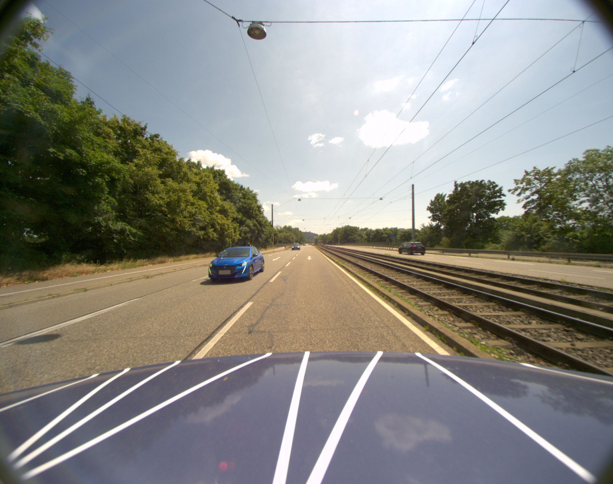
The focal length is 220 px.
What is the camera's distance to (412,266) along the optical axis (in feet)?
41.1

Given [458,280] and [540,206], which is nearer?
[458,280]

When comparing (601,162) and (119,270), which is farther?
(601,162)

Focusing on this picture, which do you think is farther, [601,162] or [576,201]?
[576,201]

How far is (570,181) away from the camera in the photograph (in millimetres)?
19550

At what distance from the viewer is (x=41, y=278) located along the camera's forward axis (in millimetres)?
9409

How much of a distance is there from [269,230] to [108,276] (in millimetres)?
36691

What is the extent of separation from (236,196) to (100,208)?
23.9 m

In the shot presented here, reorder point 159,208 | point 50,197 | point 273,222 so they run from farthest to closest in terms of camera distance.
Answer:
point 273,222 > point 159,208 > point 50,197

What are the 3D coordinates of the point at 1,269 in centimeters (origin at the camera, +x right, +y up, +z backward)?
(-1253, -102, -881)

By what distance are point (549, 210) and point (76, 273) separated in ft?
132

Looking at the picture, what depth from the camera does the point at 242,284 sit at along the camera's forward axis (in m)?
9.01

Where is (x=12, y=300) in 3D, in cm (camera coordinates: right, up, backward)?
(-946, -178, -689)

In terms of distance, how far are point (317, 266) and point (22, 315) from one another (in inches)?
472

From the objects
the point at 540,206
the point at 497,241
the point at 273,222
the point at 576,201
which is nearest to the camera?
the point at 576,201

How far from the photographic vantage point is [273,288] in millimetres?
7884

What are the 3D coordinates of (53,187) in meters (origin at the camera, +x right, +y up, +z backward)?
(-11.29, 2.54, -9.56)

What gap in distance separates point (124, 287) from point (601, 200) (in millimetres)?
32830

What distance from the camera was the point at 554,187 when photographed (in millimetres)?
19663

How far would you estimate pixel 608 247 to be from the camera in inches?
637

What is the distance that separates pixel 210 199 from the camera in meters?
26.6

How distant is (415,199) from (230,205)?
3434 centimetres

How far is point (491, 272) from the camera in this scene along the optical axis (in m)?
11.3
